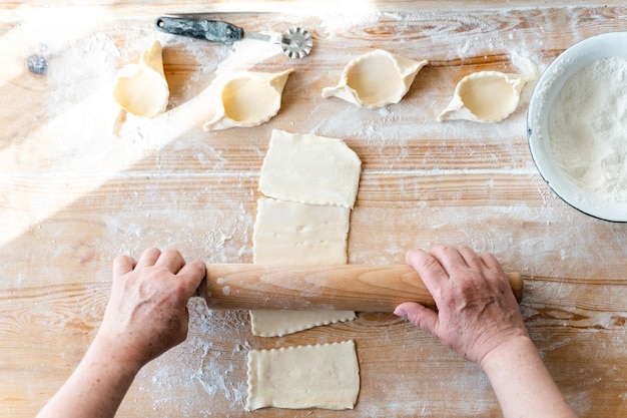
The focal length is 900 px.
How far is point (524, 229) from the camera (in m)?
1.062
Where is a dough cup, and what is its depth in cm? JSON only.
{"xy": [376, 79], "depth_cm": 108.2}
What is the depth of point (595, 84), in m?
1.027
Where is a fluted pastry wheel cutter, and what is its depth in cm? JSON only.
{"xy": [232, 34], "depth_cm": 107.7}
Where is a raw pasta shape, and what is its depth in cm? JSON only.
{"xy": [303, 377], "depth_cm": 104.8}
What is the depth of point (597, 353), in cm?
104.9
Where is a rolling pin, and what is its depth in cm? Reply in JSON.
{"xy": [317, 288], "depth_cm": 100.3}
